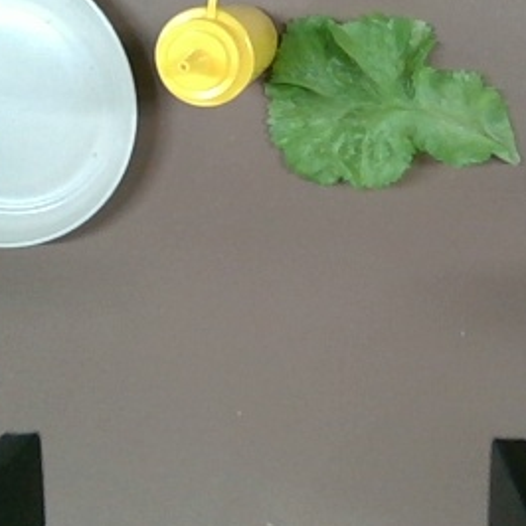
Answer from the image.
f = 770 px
If you had to point to where the ruffled green lettuce leaf isn't, would you point left or right of centre?
left
Turning the photo upside down by spinning it 180 degrees, on which side would the ruffled green lettuce leaf appear, right or left?
left
